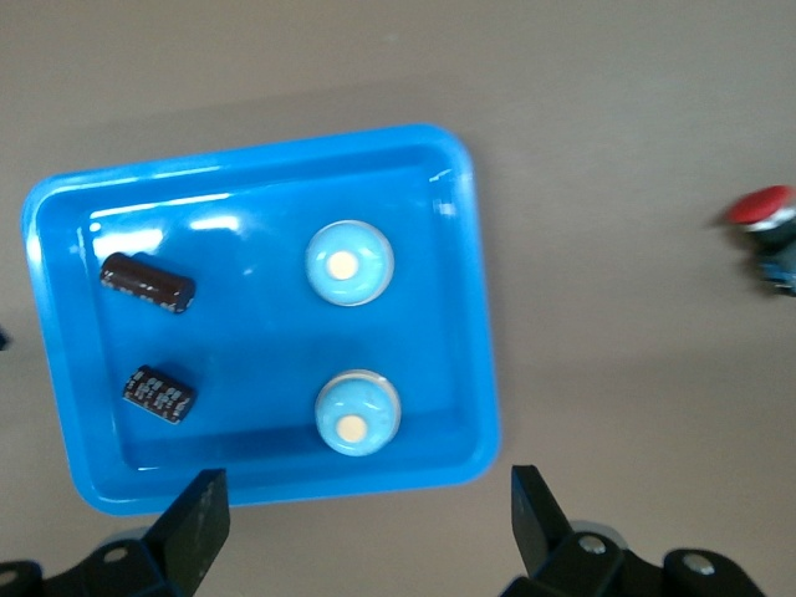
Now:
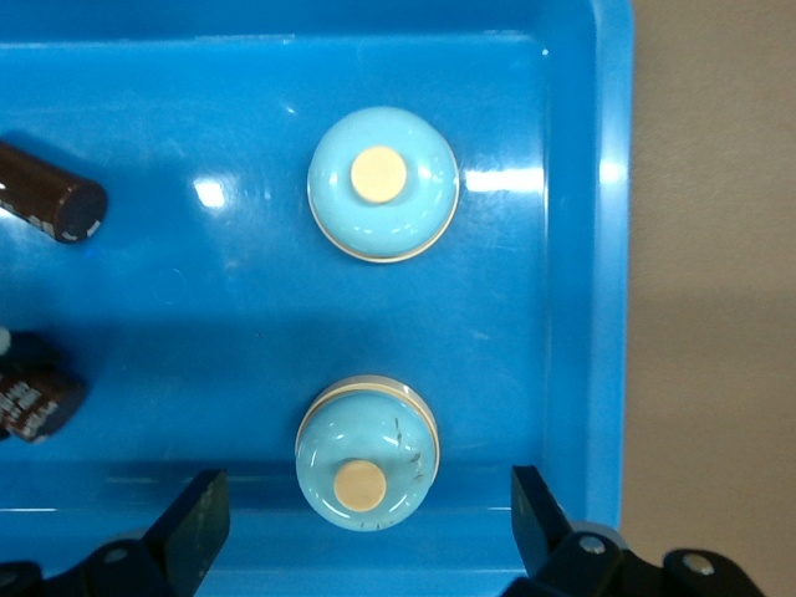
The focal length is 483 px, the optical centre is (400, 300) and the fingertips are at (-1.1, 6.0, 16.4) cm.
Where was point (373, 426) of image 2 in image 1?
[356, 397]
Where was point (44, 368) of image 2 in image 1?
[175, 381]
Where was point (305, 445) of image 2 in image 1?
[320, 410]
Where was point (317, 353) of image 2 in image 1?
[323, 359]
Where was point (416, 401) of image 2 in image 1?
[382, 380]
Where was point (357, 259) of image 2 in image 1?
[341, 303]
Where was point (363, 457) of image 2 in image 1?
[352, 413]
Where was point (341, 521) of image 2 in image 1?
[343, 450]
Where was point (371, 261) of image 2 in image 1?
[349, 303]
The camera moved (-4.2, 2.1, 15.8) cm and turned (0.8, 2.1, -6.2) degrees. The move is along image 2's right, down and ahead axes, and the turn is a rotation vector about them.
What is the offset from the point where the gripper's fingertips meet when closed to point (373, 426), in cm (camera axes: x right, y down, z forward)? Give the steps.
Same point in image 1: (356, 397)
Lens distortion: small
Corrected for the turn = (356, 397) rotated by (-0.8, -2.1, 6.2) degrees = (327, 398)
Disparity in x = 327 − 373 = -46 px
Pixels from centre = 327 − 400 = -73 px
Depth = (focal length × move right − pixels from centre × move ahead) ÷ disparity = (483 × (-4.2) − (-73) × 15.8) ÷ (-46) = (-2028.6 − (-1153.4)) ÷ (-46) = -875.2 ÷ (-46) = 19.0 cm
Right of the camera = (x − centre x) × depth ÷ focal length = (373 − 400) × 19.0 ÷ 483 = -1.1 cm
Down from the camera = (y − centre y) × depth ÷ focal length = (426 − 300) × 19.0 ÷ 483 = 5.0 cm
Offset = (right, down, depth) − fingertips = (-1.1, 5.0, 19.0) − (-1.1, 6.0, 16.4) = (0.0, -1.0, 2.6) cm
Would the fingertips close on that exact spot? no
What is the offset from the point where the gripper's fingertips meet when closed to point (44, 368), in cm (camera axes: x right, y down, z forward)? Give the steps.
Same point in image 1: (175, 381)
Lens distortion: small
Corrected for the turn = (175, 381) rotated by (-0.8, -2.1, 6.2) degrees = (145, 363)
Disparity in x = 145 − 44 = 101 px
Pixels from centre = 145 − 400 = -255 px
Depth = (focal length × move right − pixels from centre × move ahead) ÷ disparity = (483 × (-4.2) − (-255) × 15.8) ÷ 101 = (-2028.6 − (-4029)) ÷ 101 = 2000.4 ÷ 101 = 19.8 cm
Right of the camera ≈ -14.8 cm
Down from the camera ≈ 2.8 cm
Offset = (right, down, depth) − fingertips = (-14.8, 2.8, 19.8) − (-1.1, 6.0, 16.4) = (-13.7, -3.2, 3.4) cm
Would the fingertips close on that exact spot? no
